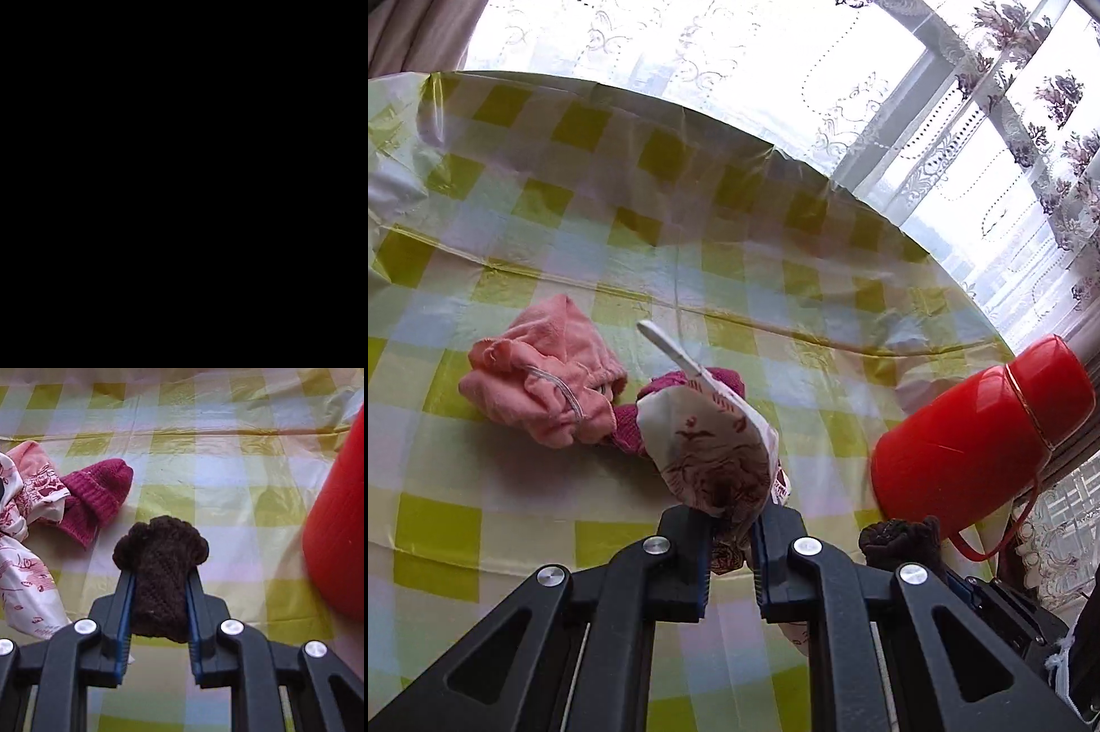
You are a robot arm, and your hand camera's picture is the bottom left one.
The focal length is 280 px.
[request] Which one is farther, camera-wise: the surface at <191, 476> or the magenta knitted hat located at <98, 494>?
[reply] the surface at <191, 476>
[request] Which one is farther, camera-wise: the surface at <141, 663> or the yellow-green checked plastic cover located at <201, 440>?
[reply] the yellow-green checked plastic cover located at <201, 440>
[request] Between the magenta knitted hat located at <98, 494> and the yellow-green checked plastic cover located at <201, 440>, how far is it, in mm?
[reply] approx. 168 mm
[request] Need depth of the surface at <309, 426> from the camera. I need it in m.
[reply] approx. 0.326 m
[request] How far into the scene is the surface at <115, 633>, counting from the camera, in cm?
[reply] approx. 8.0 cm
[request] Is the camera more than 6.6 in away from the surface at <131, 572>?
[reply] no
